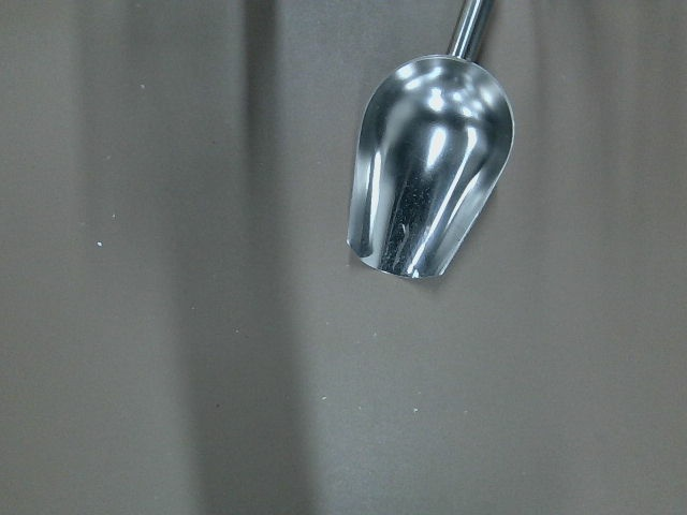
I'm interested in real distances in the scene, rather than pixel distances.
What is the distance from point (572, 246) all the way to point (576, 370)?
91 mm

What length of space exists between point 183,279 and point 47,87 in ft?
0.561

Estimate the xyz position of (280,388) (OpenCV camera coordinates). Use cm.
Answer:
(-4.8, 9.9, 36.9)

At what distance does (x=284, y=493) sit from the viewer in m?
0.373

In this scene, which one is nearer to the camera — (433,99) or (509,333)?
(433,99)

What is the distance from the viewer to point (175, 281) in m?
0.366

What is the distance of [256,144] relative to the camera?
0.359 metres

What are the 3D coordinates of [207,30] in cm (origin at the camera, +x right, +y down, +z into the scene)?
(-9.8, -16.2, 35.6)

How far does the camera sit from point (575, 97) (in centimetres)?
35.2

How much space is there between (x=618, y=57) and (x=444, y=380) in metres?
0.262

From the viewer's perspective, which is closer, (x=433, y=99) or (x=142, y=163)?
(x=433, y=99)

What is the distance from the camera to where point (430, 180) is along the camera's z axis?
1.092ft

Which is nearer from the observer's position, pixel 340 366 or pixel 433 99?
pixel 433 99

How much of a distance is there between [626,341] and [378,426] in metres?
0.191

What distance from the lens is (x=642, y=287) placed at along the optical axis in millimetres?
359

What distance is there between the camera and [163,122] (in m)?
0.360

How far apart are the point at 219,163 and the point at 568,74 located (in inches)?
10.13

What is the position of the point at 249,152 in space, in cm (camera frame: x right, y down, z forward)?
(-6.9, -7.5, 36.0)

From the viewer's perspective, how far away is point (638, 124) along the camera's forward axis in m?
0.352

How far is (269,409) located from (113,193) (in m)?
0.197

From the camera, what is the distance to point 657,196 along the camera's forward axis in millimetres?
355
